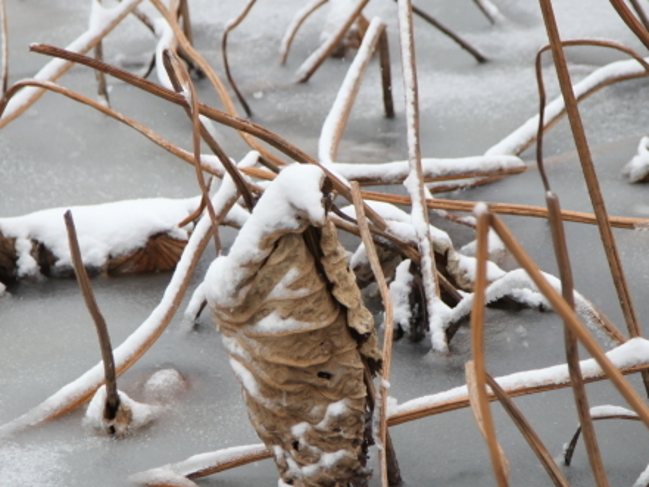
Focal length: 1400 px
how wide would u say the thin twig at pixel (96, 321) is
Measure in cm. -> roughly 0.9 centimeters
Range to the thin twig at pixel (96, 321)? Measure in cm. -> roughly 121.0 centimeters
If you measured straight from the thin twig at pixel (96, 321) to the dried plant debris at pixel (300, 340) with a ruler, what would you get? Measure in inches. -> roughly 7.6 inches
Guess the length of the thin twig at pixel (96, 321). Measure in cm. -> roughly 19.6 centimeters
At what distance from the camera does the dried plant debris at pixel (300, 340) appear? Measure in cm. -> roughly 113.3 centimeters
